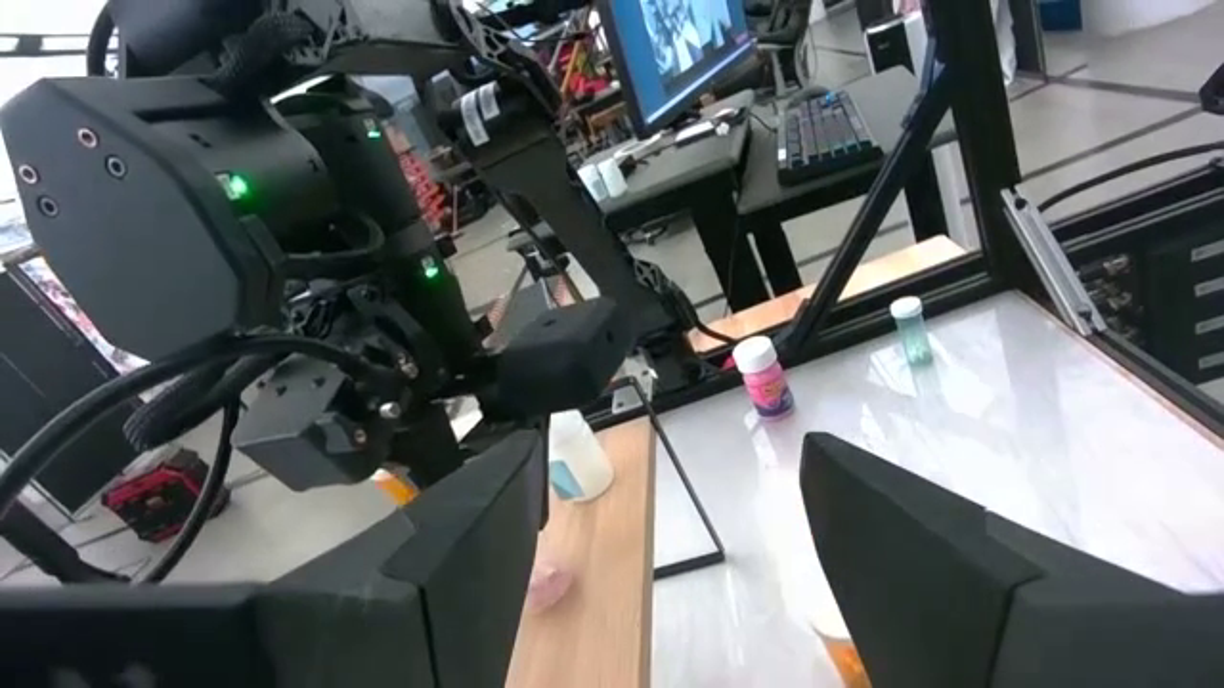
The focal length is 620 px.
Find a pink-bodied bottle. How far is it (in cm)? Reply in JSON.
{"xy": [754, 354], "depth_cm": 58.3}
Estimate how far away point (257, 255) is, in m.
0.177
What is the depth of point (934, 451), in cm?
48.6
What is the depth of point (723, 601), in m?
0.457
